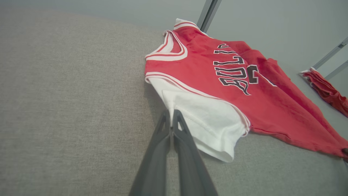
Question: Any idea how far pixel x=30, y=62 is from pixel x=219, y=21?
1. 152.9 cm
2. 73.2 cm
3. 35.1 cm
Answer: 2. 73.2 cm

Question: Tell me how far into the scene pixel x=219, y=21 sits, measured from the camera.
1. 65.2 cm
2. 108.4 cm
Answer: 1. 65.2 cm

Question: Determine the distance from pixel x=300, y=106 to pixel x=209, y=90.
1. 35.5 cm
2. 9.5 cm
3. 4.9 cm
4. 18.4 cm
Answer: 4. 18.4 cm

Question: is pixel x=305, y=180 further away than 30 cm from cam
1. Yes
2. No
Answer: 2. No

Question: Distance of pixel x=252, y=22 from the lens?
1. 67.4 cm
2. 118.6 cm
Answer: 1. 67.4 cm

